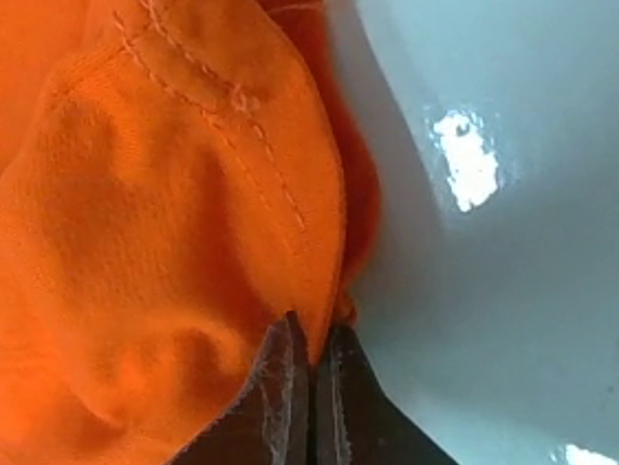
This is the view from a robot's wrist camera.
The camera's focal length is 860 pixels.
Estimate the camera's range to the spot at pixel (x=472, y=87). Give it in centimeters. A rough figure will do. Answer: 13 centimeters, roughly.
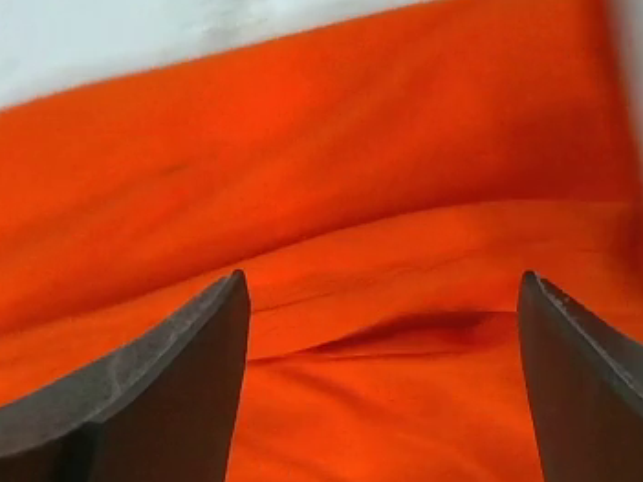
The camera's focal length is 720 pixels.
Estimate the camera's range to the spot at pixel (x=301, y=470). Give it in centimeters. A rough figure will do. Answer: 27 centimeters, roughly.
